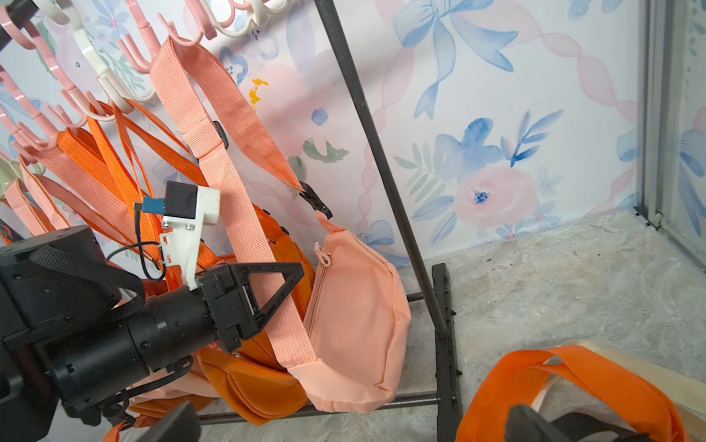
Distance from camera to the pink plastic hook at (144, 36): does it exceed 77 cm?
A. No B. Yes

A.

I need to know: is pixel (406, 47) over 93 cm from the camera?
A. Yes B. No

B.

What's the camera's distance to pixel (376, 315)?
A. 5.4 cm B. 22.6 cm C. 46.1 cm D. 11.1 cm

C.

For pixel (645, 213) and pixel (386, 364), whose distance to the camera is larger?
A. pixel (645, 213) B. pixel (386, 364)

A.

I want to know how far pixel (46, 101) is from the camera.
A. 63.7 cm B. 35.9 cm C. 112.8 cm D. 199.9 cm

A.

What's the distance from my viewpoint to pixel (254, 415)?
A. 90.4 cm B. 41.4 cm C. 61.2 cm

B.

